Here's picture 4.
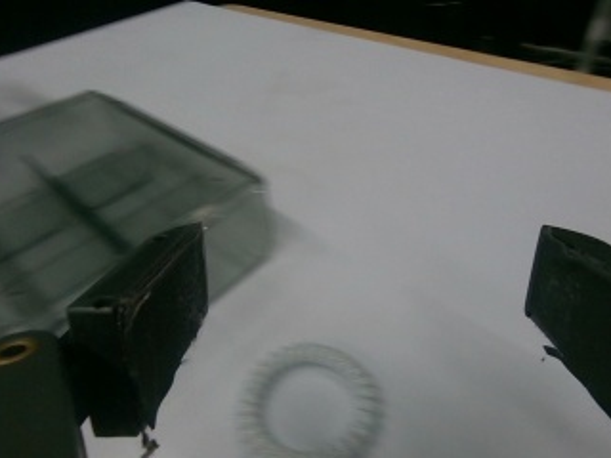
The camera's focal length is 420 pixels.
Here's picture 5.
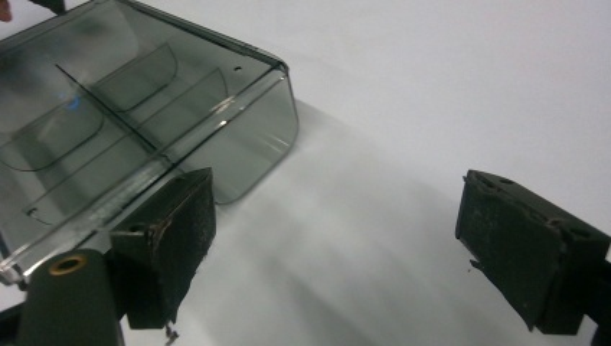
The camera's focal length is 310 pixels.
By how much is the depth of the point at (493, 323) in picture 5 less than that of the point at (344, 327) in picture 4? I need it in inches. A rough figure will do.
3 inches

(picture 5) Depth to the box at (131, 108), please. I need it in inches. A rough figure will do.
8 inches

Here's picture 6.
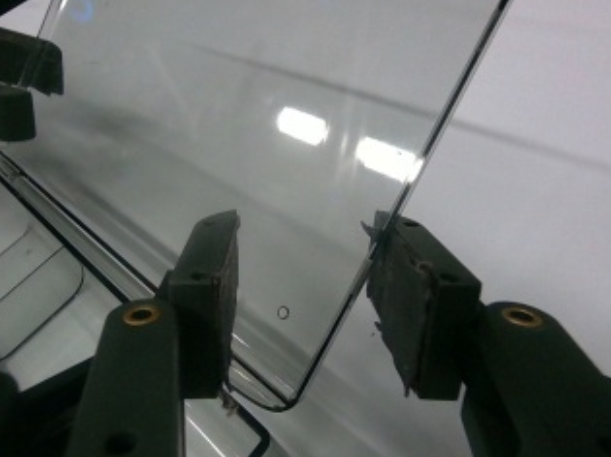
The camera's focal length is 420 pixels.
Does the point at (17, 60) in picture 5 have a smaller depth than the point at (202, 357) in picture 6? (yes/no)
No

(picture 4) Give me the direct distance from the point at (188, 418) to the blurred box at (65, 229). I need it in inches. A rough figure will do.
6 inches

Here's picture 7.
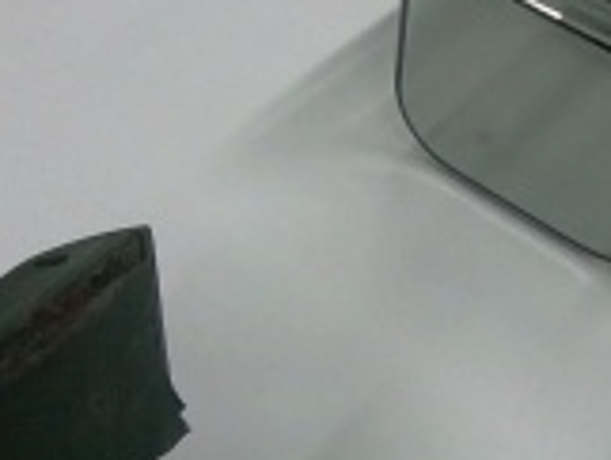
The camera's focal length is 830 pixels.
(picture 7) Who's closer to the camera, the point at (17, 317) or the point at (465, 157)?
The point at (17, 317)

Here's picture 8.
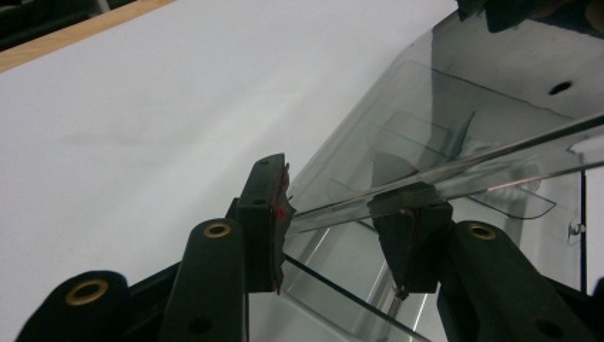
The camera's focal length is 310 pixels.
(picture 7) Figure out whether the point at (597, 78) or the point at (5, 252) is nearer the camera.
The point at (597, 78)

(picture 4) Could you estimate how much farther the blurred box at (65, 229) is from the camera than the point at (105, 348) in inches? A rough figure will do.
8 inches

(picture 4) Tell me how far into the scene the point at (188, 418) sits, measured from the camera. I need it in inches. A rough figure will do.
7 inches

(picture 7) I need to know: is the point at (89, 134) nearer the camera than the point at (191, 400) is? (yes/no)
No

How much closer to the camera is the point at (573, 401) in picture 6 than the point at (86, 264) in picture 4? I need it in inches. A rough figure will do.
7 inches

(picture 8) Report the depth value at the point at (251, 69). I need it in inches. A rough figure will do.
12 inches

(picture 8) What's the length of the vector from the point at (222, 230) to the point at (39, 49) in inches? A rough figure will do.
16 inches

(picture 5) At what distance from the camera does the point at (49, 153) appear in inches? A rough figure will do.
8 inches

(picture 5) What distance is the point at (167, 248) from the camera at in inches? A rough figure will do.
3 inches

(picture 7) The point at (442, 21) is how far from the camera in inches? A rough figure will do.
5 inches

